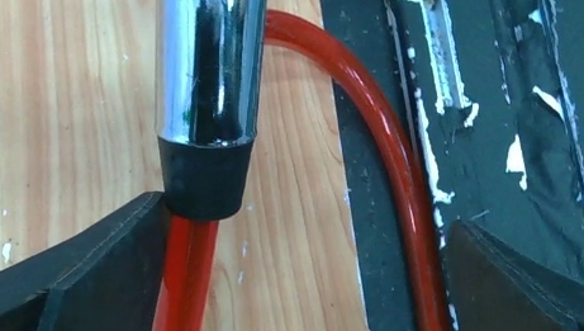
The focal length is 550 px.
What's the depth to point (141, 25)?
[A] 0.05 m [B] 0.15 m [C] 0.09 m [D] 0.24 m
[D] 0.24 m
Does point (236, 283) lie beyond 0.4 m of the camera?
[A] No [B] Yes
[A] No
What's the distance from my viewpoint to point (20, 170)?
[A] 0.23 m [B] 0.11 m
[A] 0.23 m
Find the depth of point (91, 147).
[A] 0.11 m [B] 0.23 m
[B] 0.23 m
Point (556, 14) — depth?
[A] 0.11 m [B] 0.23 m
[B] 0.23 m
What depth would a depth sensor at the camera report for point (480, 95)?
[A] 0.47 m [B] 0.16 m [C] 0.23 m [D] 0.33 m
[C] 0.23 m
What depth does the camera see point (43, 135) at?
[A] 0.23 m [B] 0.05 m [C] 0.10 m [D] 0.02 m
[A] 0.23 m
